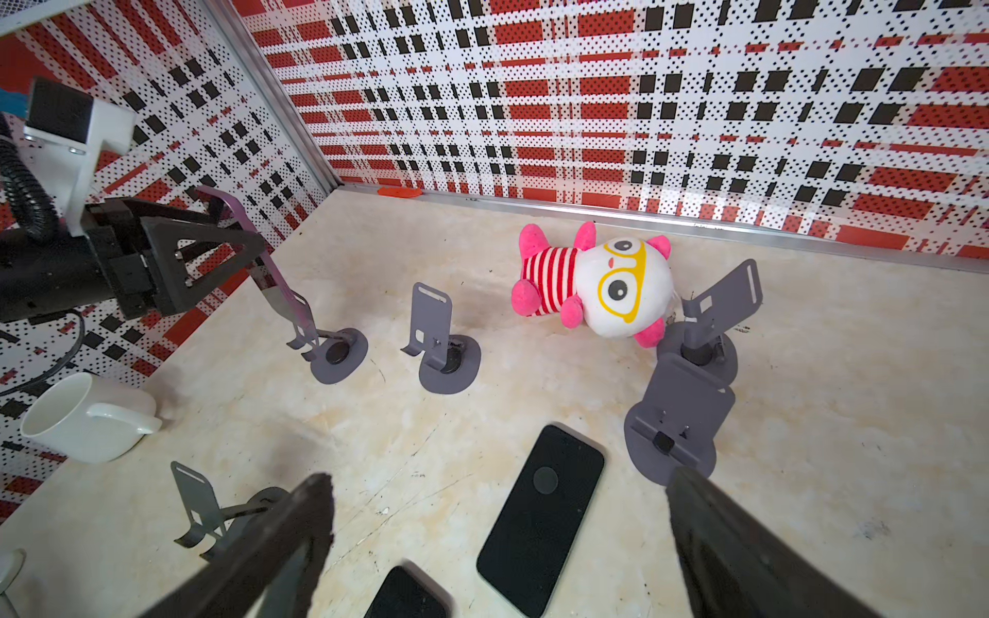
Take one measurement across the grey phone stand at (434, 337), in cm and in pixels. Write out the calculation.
Physical size ≈ 12.2 cm
Endpoints: (412, 302), (465, 388)
Size in the image = √((465 - 412)² + (388 - 302)²) = 101 px
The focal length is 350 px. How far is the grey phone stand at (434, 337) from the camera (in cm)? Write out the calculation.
Distance = focal length · physical size / size in the image = 350 · 12.2 / 101 = 42.3 cm
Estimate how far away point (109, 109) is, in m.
0.240
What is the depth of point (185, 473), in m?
0.311
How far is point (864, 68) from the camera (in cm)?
35.7
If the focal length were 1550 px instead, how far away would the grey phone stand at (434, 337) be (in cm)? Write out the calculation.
Distance = focal length · physical size / size in the image = 1550 · 12.2 / 101 = 187.2 cm
